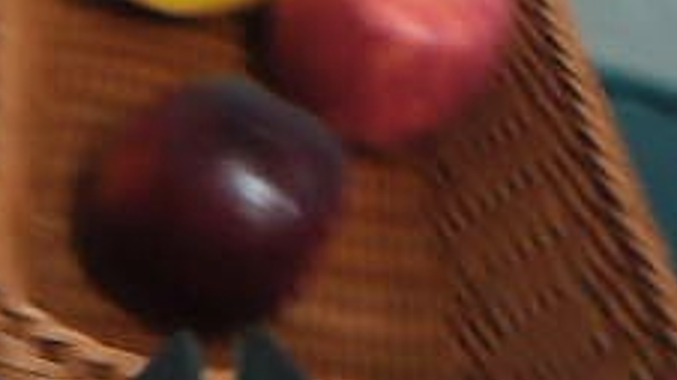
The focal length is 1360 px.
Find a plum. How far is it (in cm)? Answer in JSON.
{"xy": [211, 201], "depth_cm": 31.8}
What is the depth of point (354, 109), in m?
0.393
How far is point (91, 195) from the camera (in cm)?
34.3
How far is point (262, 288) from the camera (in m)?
0.324
